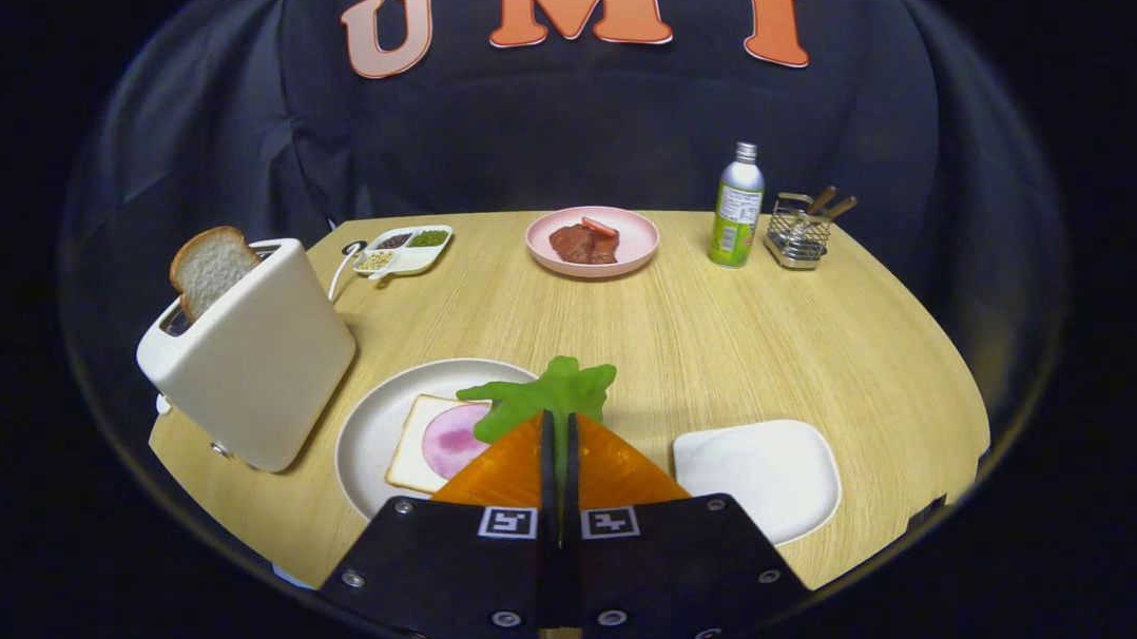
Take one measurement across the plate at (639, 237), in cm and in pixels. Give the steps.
Physical span ~ 20.7 cm
Edge pixels: (525, 241), (657, 241)
Span in the image = 657 - 525 = 132 px
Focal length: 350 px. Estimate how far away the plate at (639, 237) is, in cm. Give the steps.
Depth = focal length * physical span / span in the image = 350 * 20.7 / 132 = 54.9 cm
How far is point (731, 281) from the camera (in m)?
0.444
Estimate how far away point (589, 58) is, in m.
0.557
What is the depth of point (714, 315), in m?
0.384
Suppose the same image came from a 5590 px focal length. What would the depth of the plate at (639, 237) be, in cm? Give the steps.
Depth = focal length * physical span / span in the image = 5590 * 20.7 / 132 = 876.6 cm
